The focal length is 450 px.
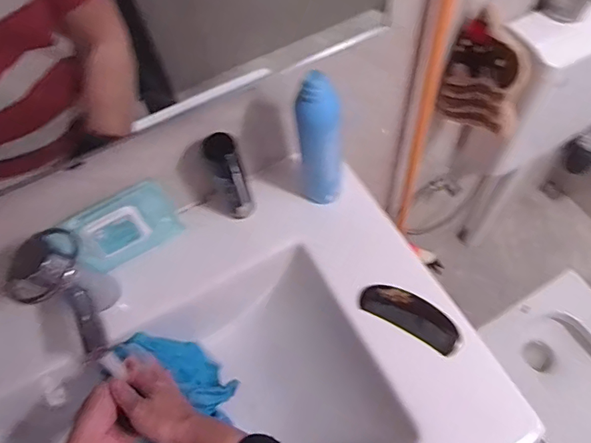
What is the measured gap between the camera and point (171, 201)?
0.652m

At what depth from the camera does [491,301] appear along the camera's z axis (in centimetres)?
139.7

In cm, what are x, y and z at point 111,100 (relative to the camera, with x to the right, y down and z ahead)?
(-29.2, -19.3, 74.2)

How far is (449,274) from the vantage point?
58.00 inches

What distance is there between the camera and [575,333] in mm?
1377

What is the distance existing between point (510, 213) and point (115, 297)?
131.3cm

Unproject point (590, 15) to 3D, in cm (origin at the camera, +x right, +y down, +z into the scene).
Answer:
(48.6, -34.0, 71.9)

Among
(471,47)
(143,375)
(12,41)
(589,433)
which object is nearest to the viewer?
(143,375)

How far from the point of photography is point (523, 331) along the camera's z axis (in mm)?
1400

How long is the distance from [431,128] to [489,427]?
0.524 m

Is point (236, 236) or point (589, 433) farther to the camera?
point (589, 433)

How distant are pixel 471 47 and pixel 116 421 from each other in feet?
2.296

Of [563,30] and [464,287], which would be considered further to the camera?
[464,287]

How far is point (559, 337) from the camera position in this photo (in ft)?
4.594

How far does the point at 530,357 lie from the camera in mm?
1408

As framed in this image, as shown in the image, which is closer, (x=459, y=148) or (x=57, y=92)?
(x=57, y=92)

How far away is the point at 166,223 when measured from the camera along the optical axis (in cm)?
66.4

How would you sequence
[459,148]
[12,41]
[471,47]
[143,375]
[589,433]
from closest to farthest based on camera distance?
[143,375], [12,41], [471,47], [459,148], [589,433]

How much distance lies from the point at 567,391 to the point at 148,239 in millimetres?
1341

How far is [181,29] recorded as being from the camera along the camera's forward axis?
6.425 feet

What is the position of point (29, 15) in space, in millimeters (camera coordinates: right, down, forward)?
(-338, -263, 600)

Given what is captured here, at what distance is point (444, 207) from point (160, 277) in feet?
2.848

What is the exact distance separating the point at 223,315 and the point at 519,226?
1162mm
